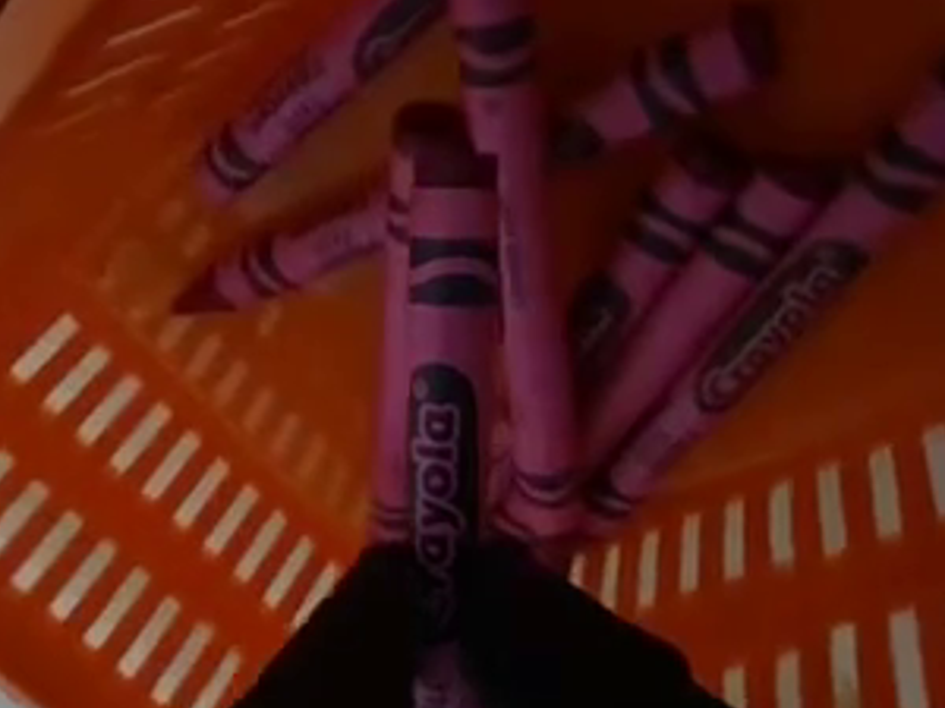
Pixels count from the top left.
Question: How long is the magenta crayon at [707, 67] in actual size (inches)?
Answer: roughly 1.0 in

